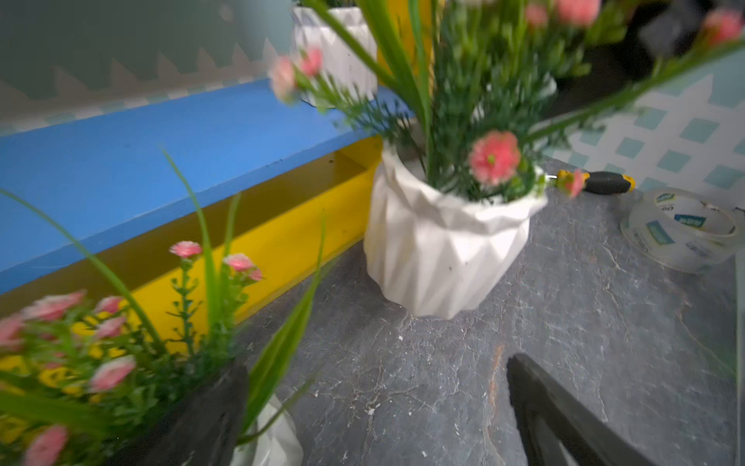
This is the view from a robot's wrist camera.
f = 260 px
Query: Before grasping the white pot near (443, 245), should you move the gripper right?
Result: yes
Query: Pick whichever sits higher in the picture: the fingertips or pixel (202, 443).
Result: the fingertips
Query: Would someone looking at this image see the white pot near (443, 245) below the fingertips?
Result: no
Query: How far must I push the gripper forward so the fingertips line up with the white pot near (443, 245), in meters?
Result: approx. 0.038 m
